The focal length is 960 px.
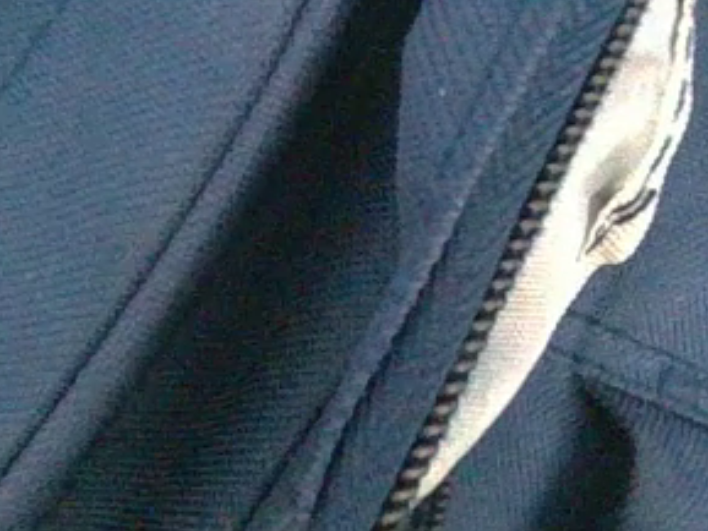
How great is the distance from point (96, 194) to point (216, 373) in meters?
0.028

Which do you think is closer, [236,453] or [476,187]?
[476,187]

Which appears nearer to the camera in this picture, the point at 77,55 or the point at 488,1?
the point at 488,1

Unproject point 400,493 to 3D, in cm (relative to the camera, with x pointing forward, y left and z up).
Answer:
(6.9, -0.3, -1.6)

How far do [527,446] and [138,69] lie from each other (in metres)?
0.066

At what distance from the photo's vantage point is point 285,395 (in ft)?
0.379

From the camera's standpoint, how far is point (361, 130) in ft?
0.363

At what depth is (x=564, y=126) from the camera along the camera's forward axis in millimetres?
72

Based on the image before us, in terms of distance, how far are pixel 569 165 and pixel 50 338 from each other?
2.29 inches

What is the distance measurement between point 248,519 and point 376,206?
0.041 m

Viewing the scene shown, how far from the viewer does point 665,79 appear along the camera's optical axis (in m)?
0.087

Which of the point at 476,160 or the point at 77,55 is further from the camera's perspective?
the point at 77,55

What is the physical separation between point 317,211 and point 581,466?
4.7 cm

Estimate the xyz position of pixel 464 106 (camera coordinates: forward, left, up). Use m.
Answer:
(0.074, -0.008, 0.012)

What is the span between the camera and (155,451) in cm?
11.4

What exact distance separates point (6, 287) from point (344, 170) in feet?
0.132

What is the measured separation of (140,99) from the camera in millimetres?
98

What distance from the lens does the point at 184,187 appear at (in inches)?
3.86

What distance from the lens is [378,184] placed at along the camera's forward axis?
0.370 ft

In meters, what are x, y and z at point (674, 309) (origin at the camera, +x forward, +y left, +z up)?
(0.125, -0.040, -0.005)

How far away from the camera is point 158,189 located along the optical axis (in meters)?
0.098
